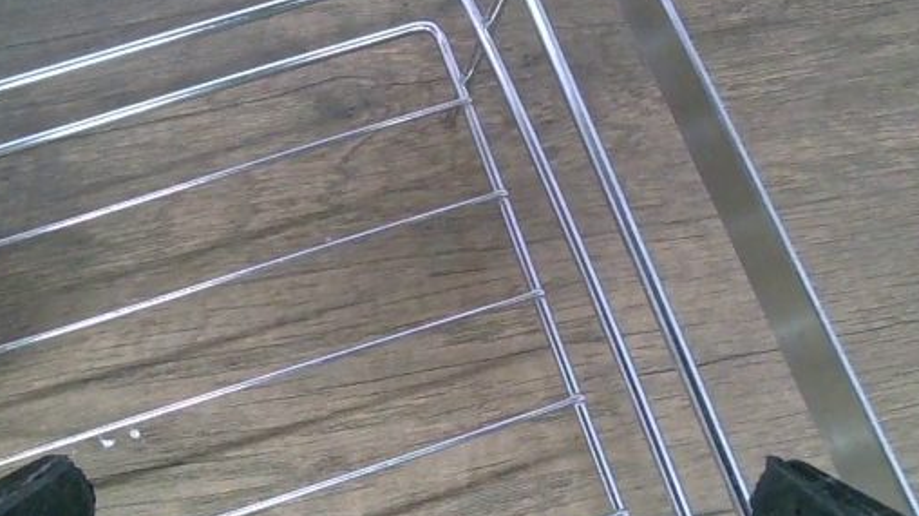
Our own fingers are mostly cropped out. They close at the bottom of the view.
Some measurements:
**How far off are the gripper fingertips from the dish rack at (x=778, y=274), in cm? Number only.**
6.4

